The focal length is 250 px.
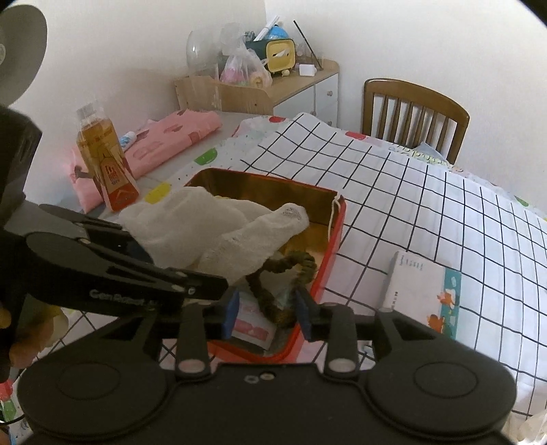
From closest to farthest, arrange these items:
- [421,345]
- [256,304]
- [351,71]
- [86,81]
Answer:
[421,345] < [256,304] < [86,81] < [351,71]

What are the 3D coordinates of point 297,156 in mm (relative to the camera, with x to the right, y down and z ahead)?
(50, -134, 427)

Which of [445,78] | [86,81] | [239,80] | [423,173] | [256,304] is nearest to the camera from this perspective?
[256,304]

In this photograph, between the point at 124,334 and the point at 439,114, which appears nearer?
the point at 124,334

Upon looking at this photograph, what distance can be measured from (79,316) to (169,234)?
18.0 centimetres

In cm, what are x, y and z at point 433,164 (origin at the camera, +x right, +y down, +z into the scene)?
(31.4, -13.2, 39.7)

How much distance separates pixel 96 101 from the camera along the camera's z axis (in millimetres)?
276

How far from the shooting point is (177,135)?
0.501m

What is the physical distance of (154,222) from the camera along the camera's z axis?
19.7 centimetres

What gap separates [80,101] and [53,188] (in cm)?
23.1

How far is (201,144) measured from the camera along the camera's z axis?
49.8cm

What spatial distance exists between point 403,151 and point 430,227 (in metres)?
0.210

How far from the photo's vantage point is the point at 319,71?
2.820 ft

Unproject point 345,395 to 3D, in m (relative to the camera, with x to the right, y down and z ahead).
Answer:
(0.017, 0.036, 0.046)

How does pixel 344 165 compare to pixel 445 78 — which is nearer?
pixel 344 165

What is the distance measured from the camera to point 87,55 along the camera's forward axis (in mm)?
397

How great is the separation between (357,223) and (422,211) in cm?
10.8

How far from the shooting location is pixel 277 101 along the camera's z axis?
1.960ft

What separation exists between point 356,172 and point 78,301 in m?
0.394

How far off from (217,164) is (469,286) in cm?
43.1

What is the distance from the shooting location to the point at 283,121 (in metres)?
0.550

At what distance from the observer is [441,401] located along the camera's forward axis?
37 millimetres

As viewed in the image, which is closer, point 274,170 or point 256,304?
point 256,304
